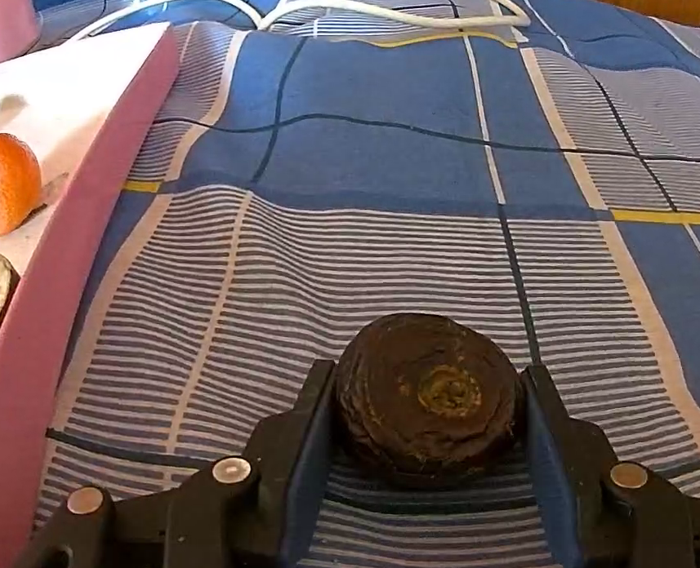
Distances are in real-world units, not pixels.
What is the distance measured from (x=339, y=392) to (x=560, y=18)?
13.77 inches

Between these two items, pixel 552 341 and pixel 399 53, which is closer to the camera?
pixel 552 341

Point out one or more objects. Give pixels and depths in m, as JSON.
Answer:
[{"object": "bed", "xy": [514, 182], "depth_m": 0.185}, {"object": "pink tray", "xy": [24, 378], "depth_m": 0.101}, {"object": "dark round fruit", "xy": [428, 398], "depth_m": 0.100}]

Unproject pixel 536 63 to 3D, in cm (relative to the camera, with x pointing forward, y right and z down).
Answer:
(25.7, 10.6, -12.9)

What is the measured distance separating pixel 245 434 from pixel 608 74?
0.279 m

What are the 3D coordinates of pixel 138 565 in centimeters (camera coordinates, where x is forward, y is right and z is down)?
(7.1, -3.8, 4.8)

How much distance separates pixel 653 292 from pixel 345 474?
112 millimetres

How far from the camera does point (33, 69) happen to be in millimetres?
236

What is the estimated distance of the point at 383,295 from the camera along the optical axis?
146 mm

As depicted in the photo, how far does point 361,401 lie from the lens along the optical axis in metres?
0.100

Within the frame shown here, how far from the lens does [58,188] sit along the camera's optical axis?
0.184 metres

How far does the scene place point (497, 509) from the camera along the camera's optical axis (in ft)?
0.325

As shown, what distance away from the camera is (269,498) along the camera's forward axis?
2.98 inches

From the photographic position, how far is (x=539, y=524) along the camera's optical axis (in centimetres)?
9.5

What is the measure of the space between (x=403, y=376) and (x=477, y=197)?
98 millimetres

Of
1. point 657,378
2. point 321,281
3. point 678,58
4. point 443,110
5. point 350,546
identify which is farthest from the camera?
point 678,58

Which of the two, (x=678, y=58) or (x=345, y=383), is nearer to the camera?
(x=345, y=383)

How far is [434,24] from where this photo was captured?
0.877 ft
